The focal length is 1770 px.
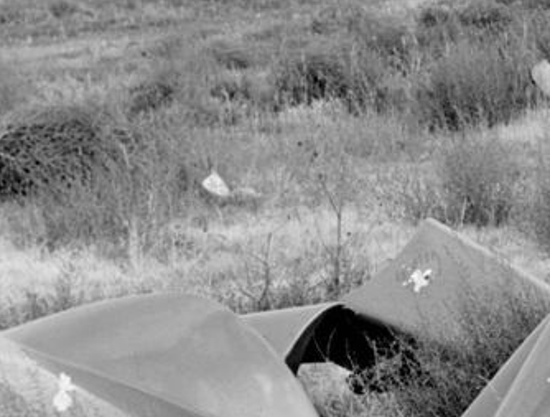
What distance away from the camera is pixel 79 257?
7.12 metres

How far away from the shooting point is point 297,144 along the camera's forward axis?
29.3ft

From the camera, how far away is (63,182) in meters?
8.24

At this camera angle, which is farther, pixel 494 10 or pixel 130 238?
pixel 494 10

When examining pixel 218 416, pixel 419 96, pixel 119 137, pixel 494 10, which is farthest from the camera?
pixel 494 10

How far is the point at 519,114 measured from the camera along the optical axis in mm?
9728

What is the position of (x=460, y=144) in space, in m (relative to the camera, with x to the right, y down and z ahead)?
(0.87, -0.30, 8.43)

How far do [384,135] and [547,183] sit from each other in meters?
1.76

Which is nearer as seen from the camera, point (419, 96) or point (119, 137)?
point (119, 137)

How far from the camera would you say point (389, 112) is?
9912 millimetres

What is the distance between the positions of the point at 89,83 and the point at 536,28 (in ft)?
9.69

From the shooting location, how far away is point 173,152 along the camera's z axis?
833cm

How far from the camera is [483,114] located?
30.7 ft

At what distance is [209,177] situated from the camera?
8090 mm

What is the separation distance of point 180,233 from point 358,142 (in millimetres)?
1922

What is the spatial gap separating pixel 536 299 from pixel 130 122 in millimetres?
3829

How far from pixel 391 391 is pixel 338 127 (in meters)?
4.37

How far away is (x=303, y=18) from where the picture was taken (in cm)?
1399

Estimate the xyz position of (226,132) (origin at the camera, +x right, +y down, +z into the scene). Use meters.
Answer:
(-0.26, -0.41, 9.47)

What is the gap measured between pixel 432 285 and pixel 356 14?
795 cm

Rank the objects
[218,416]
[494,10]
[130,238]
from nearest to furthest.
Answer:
[218,416], [130,238], [494,10]

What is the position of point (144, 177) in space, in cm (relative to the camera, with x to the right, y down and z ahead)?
(-59, -14, 792)
